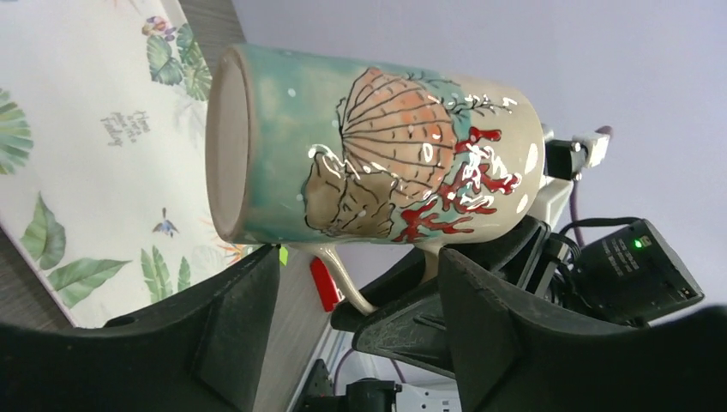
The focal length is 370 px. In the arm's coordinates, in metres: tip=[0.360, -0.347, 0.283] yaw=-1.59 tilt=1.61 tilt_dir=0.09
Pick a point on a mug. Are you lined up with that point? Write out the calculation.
Mug: at (364, 150)
Where the gripper would land if it went straight down: left of the image
Error right in the image: about -0.044 m (measured in the arm's xy plane; from this camera angle, the point appears right of the landing spot)
Error up in the image: about 0.000 m
Image right, in the arm's axes = (cos(yaw), sin(yaw)) = (cos(-1.59), sin(-1.59)) = (-0.019, -1.000)
Image up, in the arm's axes = (-sin(yaw), cos(yaw)) = (1.000, -0.019)
Move = error right * image right + error up * image up = -0.044 * (-0.019, -1.000) + 0.000 * (1.000, -0.019) = (0.001, 0.044) m
New position = tip + move = (0.360, -0.347) + (0.001, 0.044) = (0.361, -0.303) m
Distance to move = sqrt(0.001^2 + 0.044^2) = 0.044 m
Lined up (within 0.02 m)? 0.044 >= 0.02, so no
